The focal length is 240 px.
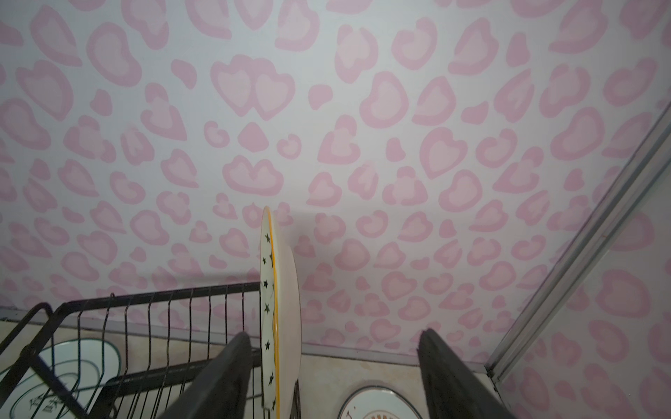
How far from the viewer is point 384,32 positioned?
31.5 cm

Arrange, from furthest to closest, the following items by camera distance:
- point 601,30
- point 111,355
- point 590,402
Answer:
1. point 111,355
2. point 590,402
3. point 601,30

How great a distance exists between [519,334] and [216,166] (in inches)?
27.59

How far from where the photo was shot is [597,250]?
1.338 ft

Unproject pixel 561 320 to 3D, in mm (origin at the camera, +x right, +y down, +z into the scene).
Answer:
(454, 203, 464)

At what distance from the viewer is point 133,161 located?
0.39 m

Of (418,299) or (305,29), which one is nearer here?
(305,29)

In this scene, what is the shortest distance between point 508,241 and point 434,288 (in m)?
0.16

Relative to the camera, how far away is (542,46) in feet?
1.03

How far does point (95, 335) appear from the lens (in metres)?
0.50

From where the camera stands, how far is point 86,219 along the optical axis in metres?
0.44

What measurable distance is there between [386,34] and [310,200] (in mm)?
254

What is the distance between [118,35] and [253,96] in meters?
0.19

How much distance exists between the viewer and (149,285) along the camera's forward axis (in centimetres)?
50.3

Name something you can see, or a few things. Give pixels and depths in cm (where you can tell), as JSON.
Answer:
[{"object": "dish rack", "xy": [163, 295], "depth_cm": 32.0}, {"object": "starred plate", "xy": [270, 308]}]

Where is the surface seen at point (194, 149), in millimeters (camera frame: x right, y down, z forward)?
(-227, -94, 383)

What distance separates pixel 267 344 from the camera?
17.7 cm

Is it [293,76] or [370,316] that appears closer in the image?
[293,76]
